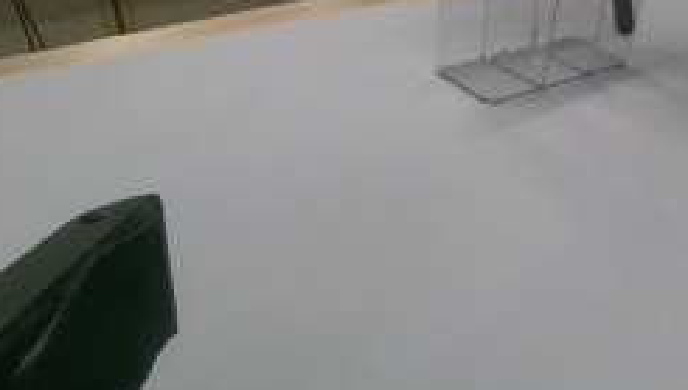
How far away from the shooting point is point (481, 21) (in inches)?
13.09

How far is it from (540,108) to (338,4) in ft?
0.923

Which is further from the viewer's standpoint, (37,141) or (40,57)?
(40,57)

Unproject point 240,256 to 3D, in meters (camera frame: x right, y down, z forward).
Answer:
(-0.041, 0.025, 0.249)

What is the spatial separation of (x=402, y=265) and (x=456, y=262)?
22 mm

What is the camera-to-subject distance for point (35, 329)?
0.217 feet

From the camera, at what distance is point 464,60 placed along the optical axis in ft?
1.168

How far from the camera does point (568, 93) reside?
14.31 inches

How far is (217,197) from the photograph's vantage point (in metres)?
0.282

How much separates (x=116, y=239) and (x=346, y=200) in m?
0.199

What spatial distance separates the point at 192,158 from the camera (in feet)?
1.019

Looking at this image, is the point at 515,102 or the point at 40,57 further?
the point at 40,57

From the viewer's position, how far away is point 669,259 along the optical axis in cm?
23.9

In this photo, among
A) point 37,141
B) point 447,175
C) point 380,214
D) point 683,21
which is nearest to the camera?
point 380,214

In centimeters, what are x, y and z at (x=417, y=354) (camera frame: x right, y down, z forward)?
(2.5, 5.4, 20.6)

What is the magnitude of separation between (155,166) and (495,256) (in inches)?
6.65

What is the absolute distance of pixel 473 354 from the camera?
0.672 feet

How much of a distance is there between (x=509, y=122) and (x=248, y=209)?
0.156 meters

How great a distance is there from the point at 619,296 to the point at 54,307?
0.682 feet

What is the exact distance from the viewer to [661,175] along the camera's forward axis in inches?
11.41

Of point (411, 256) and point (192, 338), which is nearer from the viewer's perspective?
point (192, 338)

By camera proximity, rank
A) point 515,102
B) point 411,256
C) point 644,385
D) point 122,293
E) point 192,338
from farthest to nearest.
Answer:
1. point 515,102
2. point 411,256
3. point 192,338
4. point 644,385
5. point 122,293

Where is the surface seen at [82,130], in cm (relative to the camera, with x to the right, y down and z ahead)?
(-13.8, -3.5, 33.4)
